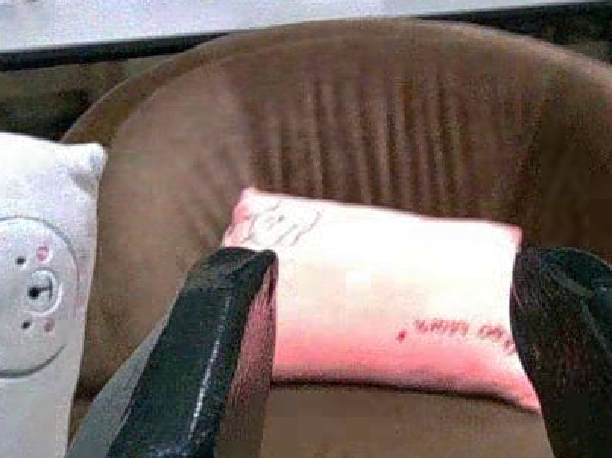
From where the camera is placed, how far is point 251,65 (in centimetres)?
87.4

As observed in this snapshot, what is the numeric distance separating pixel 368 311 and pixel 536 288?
589mm

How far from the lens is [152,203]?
0.757 metres

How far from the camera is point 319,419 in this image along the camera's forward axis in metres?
0.656

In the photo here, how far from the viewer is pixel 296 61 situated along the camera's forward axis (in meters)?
0.882

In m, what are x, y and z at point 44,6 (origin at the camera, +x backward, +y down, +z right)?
(-1.170, -0.411, -0.481)

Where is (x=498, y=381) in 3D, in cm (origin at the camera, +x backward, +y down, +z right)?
(-63.9, 16.0, 20.1)

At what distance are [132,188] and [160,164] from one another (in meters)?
0.053

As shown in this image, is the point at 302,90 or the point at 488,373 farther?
the point at 302,90

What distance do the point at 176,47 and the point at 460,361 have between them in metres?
0.627

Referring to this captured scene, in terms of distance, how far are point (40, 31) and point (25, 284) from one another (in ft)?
2.697

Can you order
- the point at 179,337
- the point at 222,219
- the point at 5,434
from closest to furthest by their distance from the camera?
1. the point at 179,337
2. the point at 5,434
3. the point at 222,219

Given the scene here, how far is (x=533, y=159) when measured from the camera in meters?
0.822

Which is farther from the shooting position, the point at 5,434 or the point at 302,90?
the point at 302,90

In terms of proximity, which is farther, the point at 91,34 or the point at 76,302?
the point at 91,34

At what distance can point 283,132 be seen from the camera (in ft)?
2.835

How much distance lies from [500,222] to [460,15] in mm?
415

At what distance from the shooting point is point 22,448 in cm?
29.2

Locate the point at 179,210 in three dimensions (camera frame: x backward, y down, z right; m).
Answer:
(-0.784, -0.024, -0.156)

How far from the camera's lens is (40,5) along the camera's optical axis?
1187 mm

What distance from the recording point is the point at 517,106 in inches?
32.92

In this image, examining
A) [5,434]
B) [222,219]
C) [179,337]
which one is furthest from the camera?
[222,219]

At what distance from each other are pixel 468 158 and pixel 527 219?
11.6 centimetres
